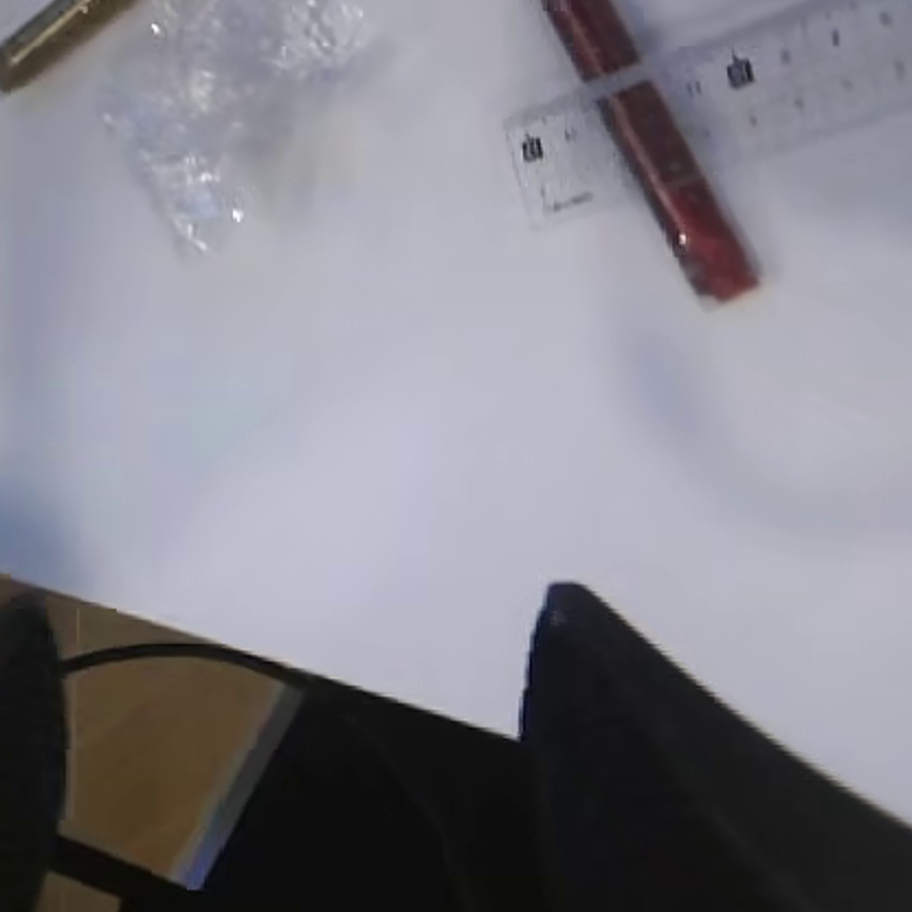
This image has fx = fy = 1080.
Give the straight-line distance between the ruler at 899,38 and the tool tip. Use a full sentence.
The ruler at 899,38 sits 0.197 m from the gripper's fingertips.
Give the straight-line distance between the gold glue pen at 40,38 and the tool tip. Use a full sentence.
The gold glue pen at 40,38 sits 0.284 m from the gripper's fingertips.
